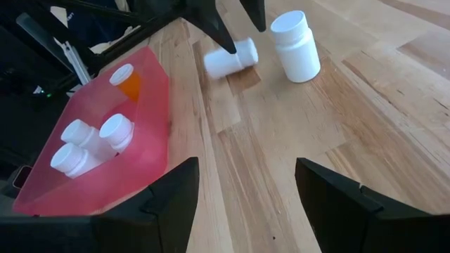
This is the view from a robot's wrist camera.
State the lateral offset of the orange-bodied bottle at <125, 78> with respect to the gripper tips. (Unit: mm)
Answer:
Left 180 mm
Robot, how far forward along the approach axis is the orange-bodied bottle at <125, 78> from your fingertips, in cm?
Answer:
27.6 cm
